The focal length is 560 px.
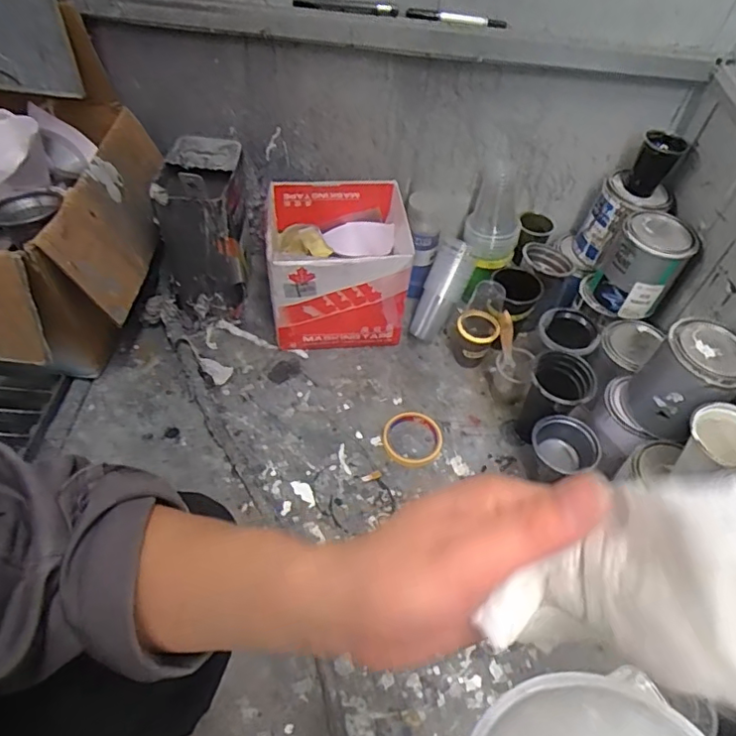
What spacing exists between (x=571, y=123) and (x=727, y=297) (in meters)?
0.352

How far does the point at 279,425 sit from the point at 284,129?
0.493 m

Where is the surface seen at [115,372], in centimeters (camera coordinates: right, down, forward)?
(-42.6, 0.8, 94.3)

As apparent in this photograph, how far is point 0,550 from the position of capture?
0.946ft

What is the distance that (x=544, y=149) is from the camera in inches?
36.02

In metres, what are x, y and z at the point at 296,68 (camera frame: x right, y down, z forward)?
(-0.107, -0.444, 0.829)

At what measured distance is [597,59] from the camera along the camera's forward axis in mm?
789

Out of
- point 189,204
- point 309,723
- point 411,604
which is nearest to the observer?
point 411,604

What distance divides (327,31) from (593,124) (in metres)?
0.431

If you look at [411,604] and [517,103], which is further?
[517,103]

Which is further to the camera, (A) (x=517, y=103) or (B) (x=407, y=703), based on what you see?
(A) (x=517, y=103)

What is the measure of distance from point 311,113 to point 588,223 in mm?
498

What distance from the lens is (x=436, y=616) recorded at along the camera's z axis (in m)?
0.219

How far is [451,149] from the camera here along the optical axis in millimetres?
938

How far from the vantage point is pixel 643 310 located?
875 mm

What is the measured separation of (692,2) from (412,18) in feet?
1.209

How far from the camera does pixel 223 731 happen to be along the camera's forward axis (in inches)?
25.12

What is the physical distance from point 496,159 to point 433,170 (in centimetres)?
10.7

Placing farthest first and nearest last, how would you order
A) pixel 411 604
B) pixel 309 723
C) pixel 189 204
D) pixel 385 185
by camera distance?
pixel 385 185 → pixel 189 204 → pixel 309 723 → pixel 411 604

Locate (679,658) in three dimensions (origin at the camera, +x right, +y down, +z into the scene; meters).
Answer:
(0.109, 0.101, 0.195)

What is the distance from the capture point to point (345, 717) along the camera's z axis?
64.9 cm

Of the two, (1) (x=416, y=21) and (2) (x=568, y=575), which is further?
(1) (x=416, y=21)

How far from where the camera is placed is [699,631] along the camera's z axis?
180 millimetres
